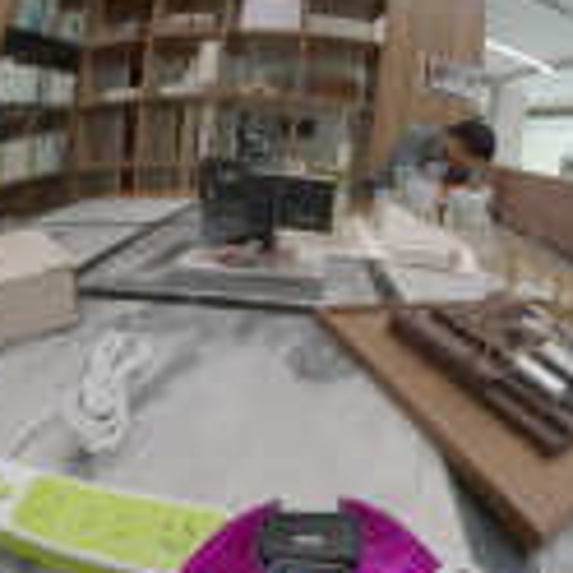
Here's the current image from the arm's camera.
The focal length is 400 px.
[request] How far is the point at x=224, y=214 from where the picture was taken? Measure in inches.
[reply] 33.8 inches
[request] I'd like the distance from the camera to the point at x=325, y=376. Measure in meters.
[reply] 0.445 meters
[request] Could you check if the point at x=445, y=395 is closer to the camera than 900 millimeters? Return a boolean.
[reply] True
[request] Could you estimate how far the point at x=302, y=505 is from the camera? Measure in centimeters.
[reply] 26.5 centimeters
